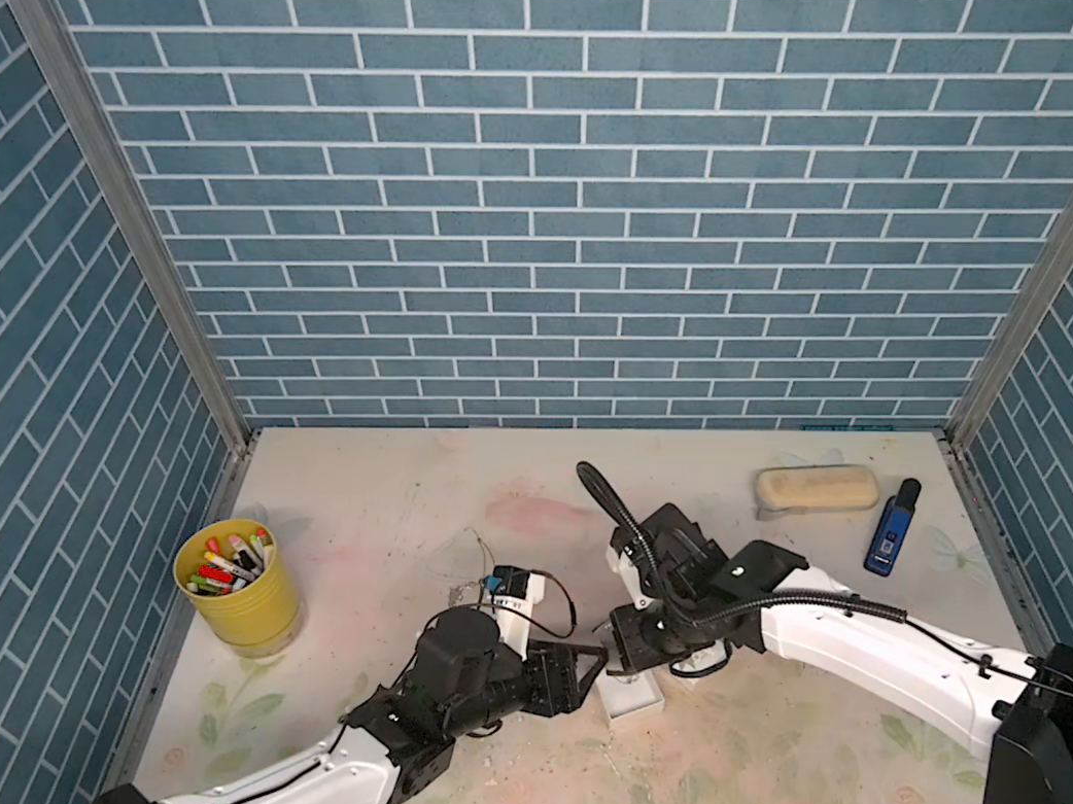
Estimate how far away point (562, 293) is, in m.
1.069
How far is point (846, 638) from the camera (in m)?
0.545
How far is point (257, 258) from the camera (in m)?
1.025
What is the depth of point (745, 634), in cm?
60.3
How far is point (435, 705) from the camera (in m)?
0.647
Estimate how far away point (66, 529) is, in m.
0.847
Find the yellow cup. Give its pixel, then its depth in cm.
(261, 618), 90.4 cm
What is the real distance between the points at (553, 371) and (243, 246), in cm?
46.3
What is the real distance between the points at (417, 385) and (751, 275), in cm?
53.3
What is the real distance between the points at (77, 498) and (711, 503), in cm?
82.9
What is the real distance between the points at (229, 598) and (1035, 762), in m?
0.785
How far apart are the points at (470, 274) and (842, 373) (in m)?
0.595
